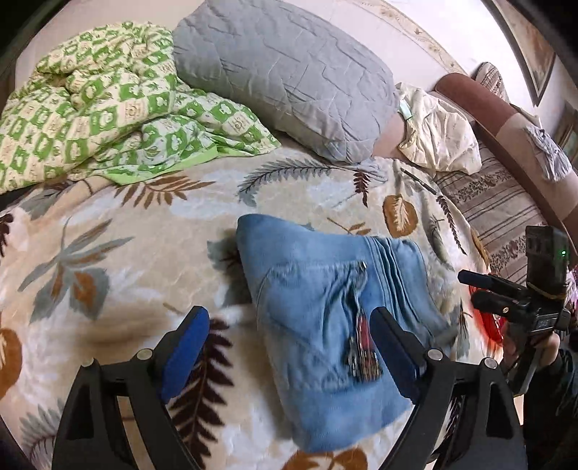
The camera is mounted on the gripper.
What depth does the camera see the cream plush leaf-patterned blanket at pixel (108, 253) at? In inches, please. 7.5 in
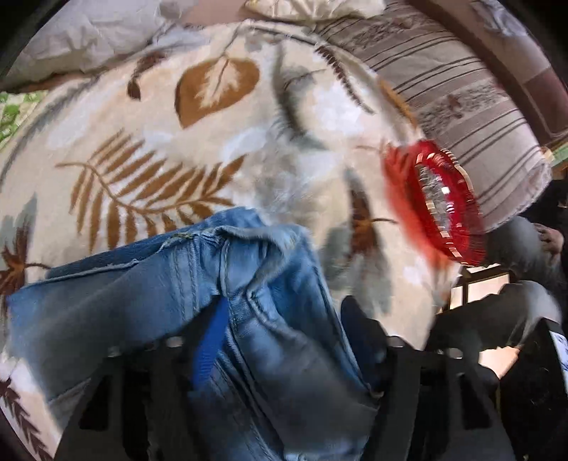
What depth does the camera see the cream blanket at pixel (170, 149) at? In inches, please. 6.6 in
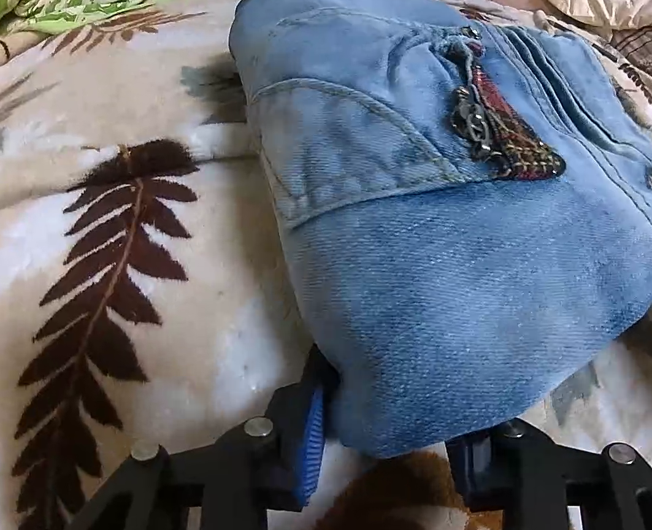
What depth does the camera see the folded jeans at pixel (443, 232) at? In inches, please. 3.3 in
